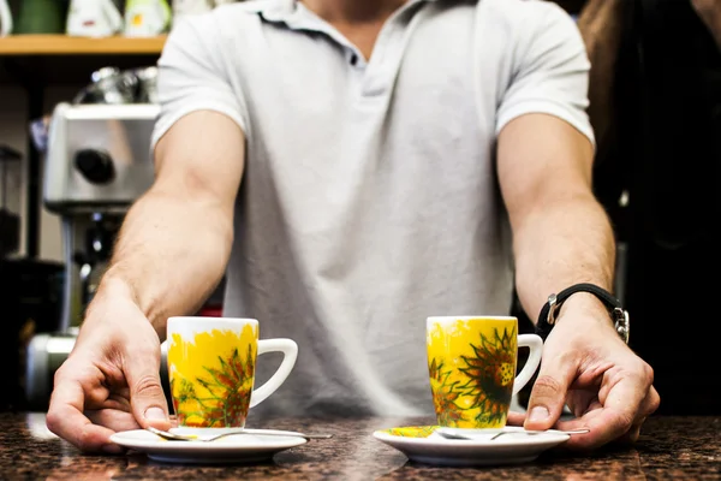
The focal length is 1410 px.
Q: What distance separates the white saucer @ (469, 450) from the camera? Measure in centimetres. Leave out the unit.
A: 84.4
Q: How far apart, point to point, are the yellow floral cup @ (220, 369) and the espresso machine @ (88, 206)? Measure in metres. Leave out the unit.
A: 0.856
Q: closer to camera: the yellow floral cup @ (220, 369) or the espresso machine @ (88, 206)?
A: yellow floral cup
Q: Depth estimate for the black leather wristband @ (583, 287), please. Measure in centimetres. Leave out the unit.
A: 104.1
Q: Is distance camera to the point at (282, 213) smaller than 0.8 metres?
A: no
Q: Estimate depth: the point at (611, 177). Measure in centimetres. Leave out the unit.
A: 165.9
